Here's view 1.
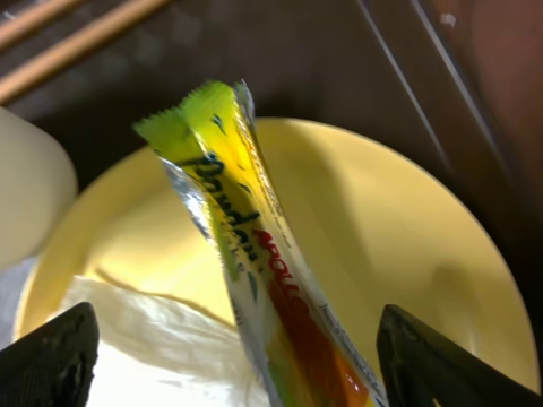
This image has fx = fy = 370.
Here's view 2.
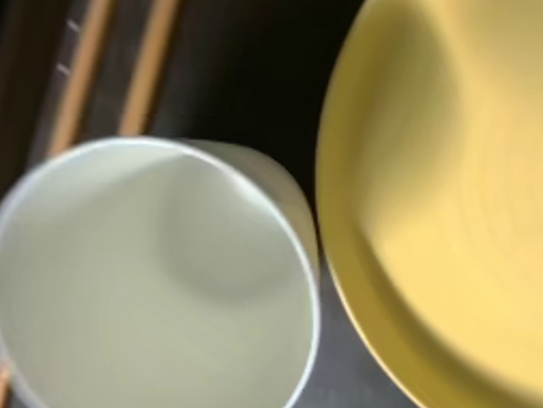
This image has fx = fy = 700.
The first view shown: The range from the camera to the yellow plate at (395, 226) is 0.15 meters.
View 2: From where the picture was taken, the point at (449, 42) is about 0.21 meters away.
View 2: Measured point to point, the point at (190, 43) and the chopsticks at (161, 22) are 0.01 meters apart.
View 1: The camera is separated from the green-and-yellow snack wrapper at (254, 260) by 0.11 meters.
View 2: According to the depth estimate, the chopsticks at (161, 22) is 0.22 meters from the camera.
